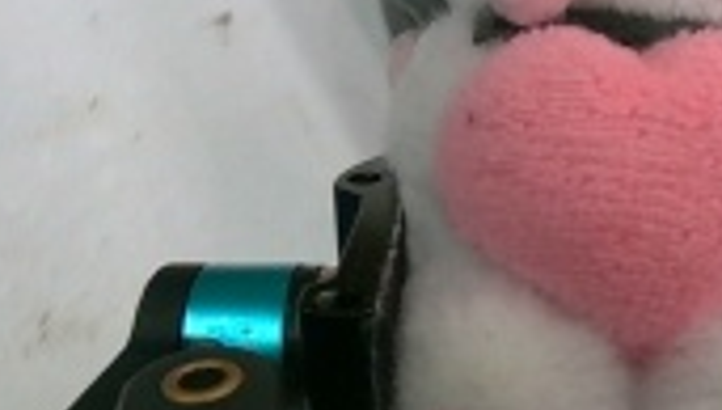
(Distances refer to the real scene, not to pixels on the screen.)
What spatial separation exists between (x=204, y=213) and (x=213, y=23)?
0.074 meters

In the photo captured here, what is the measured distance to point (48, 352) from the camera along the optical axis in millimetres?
254

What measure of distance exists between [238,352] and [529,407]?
24 millimetres

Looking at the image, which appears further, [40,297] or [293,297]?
[40,297]

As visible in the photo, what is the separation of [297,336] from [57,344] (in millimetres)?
192

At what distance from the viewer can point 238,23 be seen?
1.020 feet

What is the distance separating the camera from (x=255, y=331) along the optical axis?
8.1 centimetres

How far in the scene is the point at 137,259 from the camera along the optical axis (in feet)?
0.873

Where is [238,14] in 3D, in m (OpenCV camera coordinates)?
(-0.040, -0.063, 0.313)

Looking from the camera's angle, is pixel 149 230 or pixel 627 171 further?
pixel 149 230

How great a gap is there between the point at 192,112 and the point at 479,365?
9.07 inches

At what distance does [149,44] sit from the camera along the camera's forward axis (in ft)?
1.014

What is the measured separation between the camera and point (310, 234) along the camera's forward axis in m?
0.264

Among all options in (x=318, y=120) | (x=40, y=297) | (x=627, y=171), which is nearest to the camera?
(x=627, y=171)

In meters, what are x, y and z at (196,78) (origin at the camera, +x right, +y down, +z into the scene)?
(-0.051, -0.040, 0.300)

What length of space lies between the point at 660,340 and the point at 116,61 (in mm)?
262

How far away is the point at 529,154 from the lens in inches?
2.72

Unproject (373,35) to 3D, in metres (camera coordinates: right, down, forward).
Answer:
(0.005, -0.055, 0.303)

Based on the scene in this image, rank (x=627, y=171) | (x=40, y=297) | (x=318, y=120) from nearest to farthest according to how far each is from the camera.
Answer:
1. (x=627, y=171)
2. (x=40, y=297)
3. (x=318, y=120)

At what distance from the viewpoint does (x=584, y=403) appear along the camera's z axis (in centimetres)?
7.3

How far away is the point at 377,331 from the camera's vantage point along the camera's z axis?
0.253 feet

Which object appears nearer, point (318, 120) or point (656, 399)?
point (656, 399)

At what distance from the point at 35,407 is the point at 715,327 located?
0.690ft
